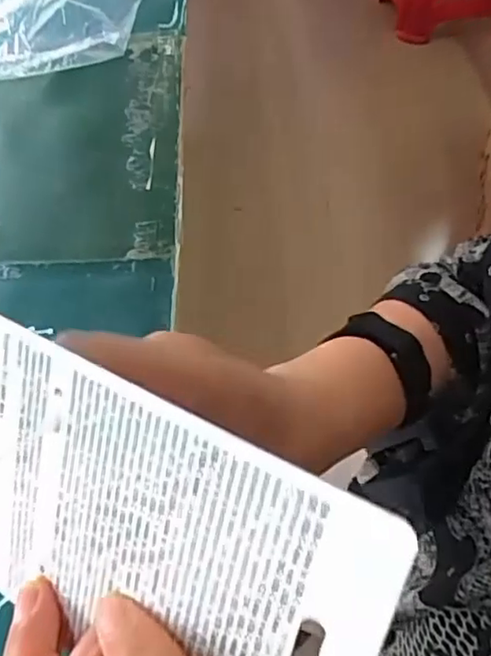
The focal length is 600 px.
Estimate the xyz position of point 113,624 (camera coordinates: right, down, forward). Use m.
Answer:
(-0.035, 0.077, 0.163)

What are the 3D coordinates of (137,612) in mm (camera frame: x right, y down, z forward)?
(-29, 75, 165)

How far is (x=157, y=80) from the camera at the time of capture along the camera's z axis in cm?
68.3

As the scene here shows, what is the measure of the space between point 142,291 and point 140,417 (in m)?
0.38

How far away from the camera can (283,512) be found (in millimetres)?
139

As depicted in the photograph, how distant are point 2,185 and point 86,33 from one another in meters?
0.20

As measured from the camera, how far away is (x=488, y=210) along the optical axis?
4.084 feet

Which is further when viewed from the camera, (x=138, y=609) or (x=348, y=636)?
(x=138, y=609)

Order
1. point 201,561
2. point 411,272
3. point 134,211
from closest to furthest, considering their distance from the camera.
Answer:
point 201,561 < point 411,272 < point 134,211

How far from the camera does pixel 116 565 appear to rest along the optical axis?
0.554 ft

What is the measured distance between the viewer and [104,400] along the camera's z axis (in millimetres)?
155

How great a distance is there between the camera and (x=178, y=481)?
0.495 ft

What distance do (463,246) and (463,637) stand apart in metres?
0.22

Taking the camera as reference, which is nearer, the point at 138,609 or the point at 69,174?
the point at 138,609

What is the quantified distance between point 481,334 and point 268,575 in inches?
9.38

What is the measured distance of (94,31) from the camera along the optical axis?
632 mm

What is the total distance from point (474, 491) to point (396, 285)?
0.452 ft

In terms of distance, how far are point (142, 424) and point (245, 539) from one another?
0.04m

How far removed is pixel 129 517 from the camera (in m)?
0.16

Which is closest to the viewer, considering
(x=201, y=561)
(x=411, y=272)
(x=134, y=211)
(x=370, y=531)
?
(x=370, y=531)

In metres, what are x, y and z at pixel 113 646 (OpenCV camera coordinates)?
(-0.034, 0.080, 0.158)

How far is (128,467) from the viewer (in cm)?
15.7
